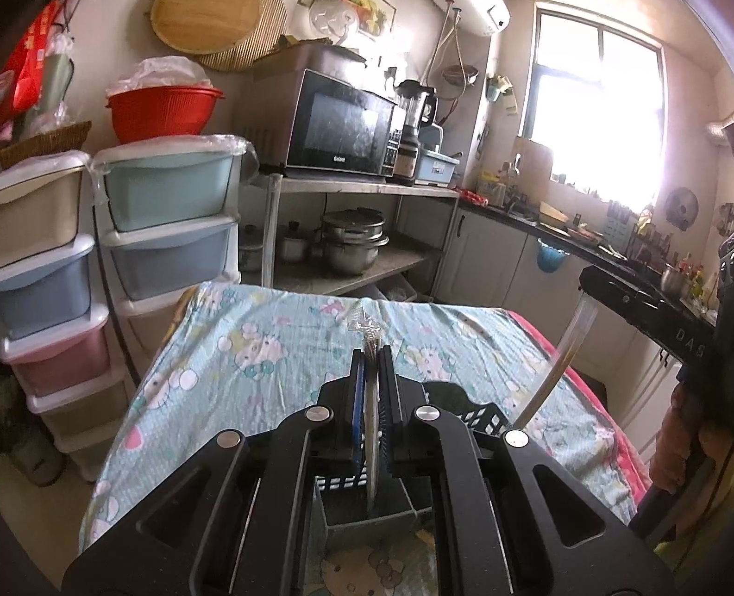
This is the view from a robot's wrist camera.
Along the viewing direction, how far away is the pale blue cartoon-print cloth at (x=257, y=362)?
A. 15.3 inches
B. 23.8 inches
A. 15.3 inches
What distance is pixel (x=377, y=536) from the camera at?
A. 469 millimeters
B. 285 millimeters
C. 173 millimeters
C. 173 millimeters
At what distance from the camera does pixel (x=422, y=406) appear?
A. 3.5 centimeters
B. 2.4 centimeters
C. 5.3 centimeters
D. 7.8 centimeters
D. 7.8 centimeters
